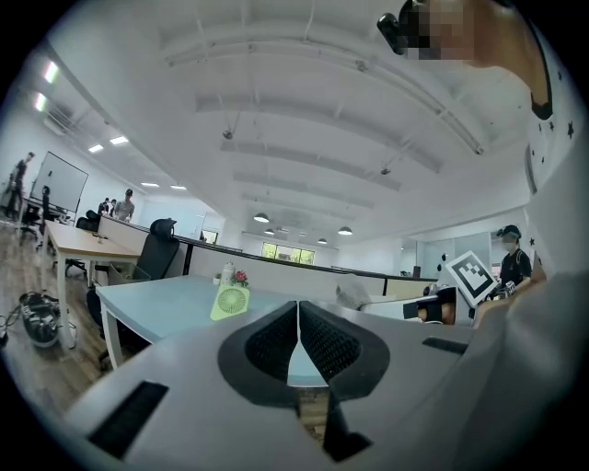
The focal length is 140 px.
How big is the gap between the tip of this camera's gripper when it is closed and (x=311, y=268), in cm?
103.0

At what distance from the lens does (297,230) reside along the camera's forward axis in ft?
22.817

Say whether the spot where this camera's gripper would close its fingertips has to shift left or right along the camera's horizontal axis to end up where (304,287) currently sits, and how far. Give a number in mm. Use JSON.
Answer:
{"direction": "right", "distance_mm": 63}

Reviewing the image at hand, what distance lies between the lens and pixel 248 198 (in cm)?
550.4

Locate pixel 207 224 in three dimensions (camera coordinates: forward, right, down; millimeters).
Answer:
(4934, -3454, -381)

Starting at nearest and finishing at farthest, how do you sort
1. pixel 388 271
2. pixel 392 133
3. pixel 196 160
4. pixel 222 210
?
pixel 392 133, pixel 196 160, pixel 388 271, pixel 222 210

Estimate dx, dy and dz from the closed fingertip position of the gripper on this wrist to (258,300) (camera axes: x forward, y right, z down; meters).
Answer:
(0.673, -0.234, 0.348)

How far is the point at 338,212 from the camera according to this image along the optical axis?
18.913 feet

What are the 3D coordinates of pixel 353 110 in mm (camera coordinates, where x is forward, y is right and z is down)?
(1861, 1034, -2194)

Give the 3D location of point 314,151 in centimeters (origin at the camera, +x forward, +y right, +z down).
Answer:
(319.7, 48.0, -211.6)

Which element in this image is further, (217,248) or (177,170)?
(177,170)

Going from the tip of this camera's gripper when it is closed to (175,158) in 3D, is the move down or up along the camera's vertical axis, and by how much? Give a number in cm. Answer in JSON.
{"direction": "up", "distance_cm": 152.5}

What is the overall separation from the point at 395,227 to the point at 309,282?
4.369 meters

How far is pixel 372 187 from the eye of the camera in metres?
3.918

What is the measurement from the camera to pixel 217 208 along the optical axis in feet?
14.260

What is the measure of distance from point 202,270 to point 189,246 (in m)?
0.242

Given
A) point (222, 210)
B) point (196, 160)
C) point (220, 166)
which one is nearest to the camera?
point (196, 160)

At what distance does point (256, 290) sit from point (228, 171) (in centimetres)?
446.6

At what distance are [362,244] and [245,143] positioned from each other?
5557 millimetres

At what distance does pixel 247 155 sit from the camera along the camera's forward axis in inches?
139.77

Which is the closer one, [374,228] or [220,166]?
[220,166]

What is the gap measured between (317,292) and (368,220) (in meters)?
5.227

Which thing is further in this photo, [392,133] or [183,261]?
[392,133]

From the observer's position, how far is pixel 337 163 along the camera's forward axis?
348.6cm

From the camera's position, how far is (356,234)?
5976 millimetres

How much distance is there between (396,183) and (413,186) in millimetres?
562

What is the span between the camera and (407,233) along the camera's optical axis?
3.536 meters
